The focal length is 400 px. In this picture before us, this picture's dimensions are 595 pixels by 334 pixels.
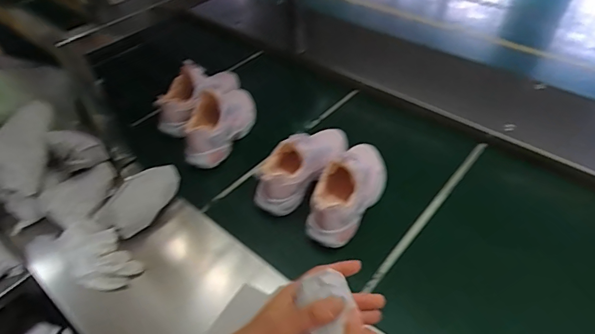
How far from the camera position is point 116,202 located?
63.4cm

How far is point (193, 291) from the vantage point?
60.1 cm

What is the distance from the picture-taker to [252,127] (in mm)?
869

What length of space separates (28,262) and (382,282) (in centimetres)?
54.9

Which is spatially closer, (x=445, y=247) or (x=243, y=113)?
(x=445, y=247)

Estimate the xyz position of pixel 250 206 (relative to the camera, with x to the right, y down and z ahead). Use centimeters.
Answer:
(-8.6, 7.3, 73.2)

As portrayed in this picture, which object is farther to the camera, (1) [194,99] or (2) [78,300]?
(1) [194,99]

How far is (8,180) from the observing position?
63.9cm

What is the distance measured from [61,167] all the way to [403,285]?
0.579m

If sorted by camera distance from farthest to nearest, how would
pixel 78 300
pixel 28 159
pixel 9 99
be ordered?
pixel 9 99 → pixel 28 159 → pixel 78 300

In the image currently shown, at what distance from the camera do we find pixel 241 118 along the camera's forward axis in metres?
0.848

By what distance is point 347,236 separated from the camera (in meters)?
0.645

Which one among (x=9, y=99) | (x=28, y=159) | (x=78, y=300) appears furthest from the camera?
(x=9, y=99)

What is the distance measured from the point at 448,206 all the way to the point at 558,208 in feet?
0.551

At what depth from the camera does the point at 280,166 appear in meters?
0.714

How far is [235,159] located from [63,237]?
32.7 centimetres

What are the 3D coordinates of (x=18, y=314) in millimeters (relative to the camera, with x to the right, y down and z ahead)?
(-610, 324, 875)

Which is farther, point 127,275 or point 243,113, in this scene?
point 243,113

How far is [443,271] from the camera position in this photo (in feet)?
1.956

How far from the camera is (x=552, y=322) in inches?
21.21

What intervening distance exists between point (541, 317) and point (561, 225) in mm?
158

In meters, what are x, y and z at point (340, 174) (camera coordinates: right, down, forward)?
(0.072, 0.013, 0.672)

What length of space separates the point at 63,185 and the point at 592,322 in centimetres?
80.9
